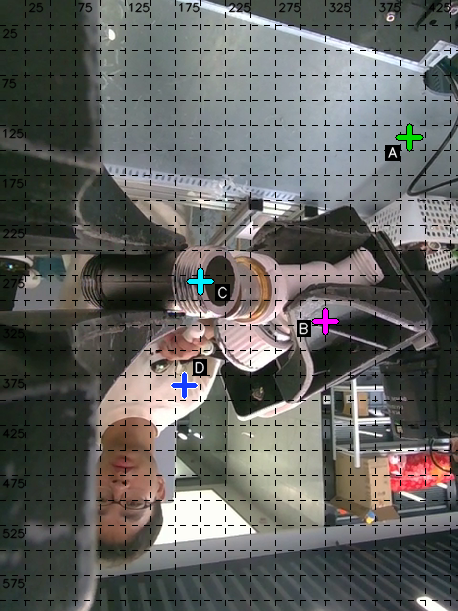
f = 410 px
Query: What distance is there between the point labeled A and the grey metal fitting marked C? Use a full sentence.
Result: The 3D distance between the point labeled A and the grey metal fitting marked C comes to 23.3 inches.
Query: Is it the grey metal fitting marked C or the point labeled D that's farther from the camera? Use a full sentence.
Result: Of the grey metal fitting marked C and the point labeled D, the one with the larger depth is the point labeled D.
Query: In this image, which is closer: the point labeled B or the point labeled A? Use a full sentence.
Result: From the camera's viewpoint, the closer of the point labeled B and the point labeled A is the point labeled B.
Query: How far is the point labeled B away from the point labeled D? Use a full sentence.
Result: The distance of the point labeled B from the point labeled D is about 33.4 inches.
